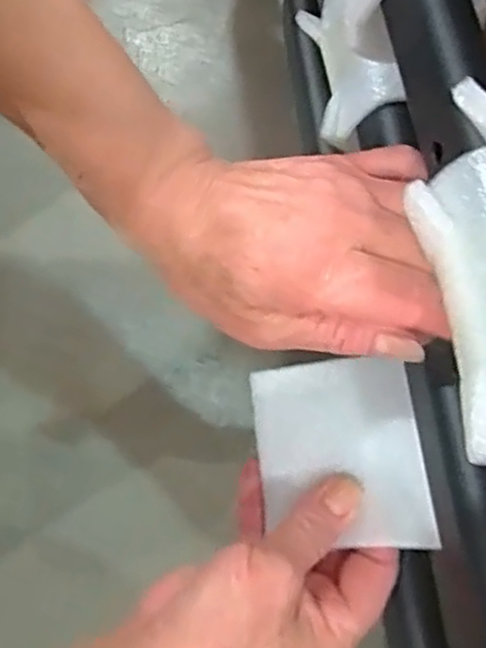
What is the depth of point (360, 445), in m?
0.316
